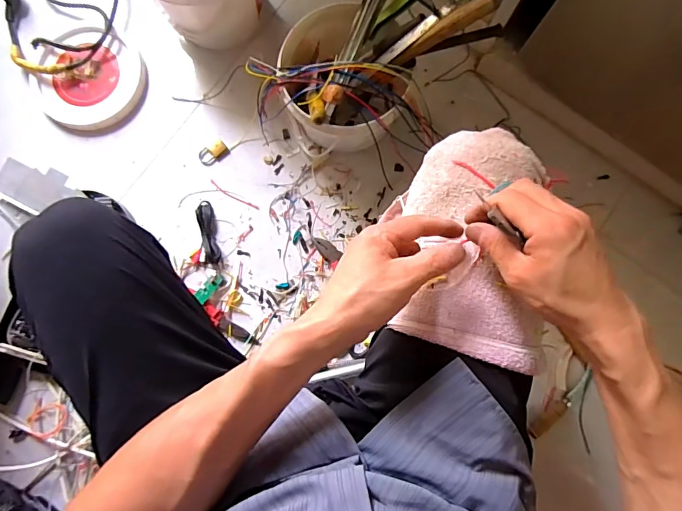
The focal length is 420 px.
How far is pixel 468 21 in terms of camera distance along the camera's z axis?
0.586 meters

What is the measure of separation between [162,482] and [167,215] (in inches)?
24.21

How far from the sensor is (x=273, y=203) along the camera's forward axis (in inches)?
32.98

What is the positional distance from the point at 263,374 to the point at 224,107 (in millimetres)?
694

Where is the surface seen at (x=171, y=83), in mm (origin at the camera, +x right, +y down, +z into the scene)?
(-354, -362, 862)

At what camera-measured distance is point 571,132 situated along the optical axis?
2.699 ft

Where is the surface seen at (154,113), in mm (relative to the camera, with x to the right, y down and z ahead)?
(-387, -295, 857)

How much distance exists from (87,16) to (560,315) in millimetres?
1081

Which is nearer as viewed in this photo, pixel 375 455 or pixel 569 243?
pixel 569 243

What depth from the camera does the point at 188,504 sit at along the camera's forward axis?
32.4cm

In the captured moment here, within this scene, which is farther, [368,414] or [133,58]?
[133,58]

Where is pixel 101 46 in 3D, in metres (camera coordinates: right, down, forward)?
(-0.498, -0.434, 0.850)

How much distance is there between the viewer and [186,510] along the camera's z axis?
324 millimetres

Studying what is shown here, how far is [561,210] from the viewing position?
1.046ft

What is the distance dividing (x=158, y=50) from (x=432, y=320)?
2.708ft

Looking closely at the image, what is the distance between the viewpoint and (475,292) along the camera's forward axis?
392 millimetres

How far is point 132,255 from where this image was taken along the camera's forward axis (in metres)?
0.428

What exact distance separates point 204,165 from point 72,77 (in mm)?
331

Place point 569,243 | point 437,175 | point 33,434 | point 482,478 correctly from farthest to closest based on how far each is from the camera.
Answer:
point 33,434 → point 437,175 → point 482,478 → point 569,243

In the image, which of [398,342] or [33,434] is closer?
[398,342]

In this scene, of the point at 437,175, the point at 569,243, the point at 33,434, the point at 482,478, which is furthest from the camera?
the point at 33,434

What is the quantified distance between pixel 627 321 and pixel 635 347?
18 mm

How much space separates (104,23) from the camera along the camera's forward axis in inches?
34.18
